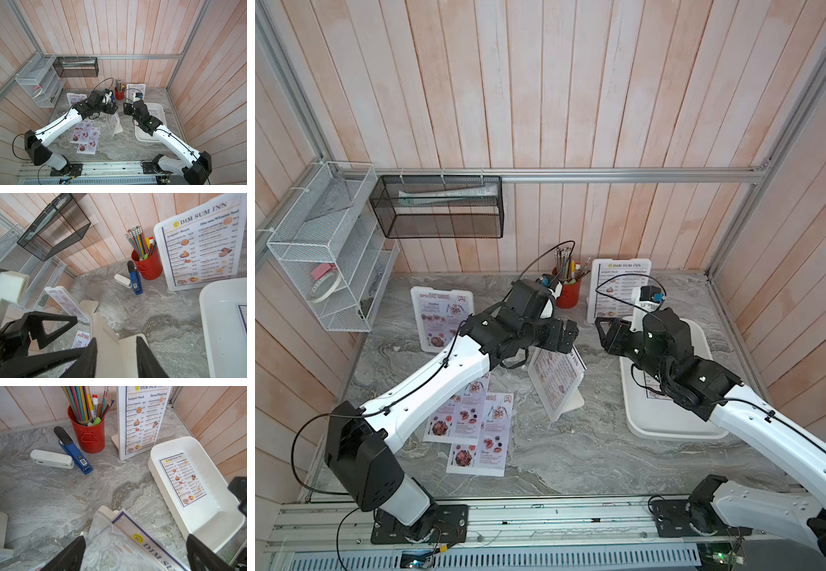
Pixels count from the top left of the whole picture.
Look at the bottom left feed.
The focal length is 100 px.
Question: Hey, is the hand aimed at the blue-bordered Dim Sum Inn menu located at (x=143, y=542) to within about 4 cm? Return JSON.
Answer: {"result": true}

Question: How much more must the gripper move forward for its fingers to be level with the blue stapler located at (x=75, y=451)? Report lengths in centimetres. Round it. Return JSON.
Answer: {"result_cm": 25}

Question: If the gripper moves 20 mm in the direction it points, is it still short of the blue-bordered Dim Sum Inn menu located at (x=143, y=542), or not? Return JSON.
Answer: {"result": false}

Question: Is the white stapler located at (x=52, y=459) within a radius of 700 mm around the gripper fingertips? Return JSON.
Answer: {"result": true}

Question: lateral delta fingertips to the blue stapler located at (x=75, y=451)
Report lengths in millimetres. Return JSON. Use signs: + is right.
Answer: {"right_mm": -178}

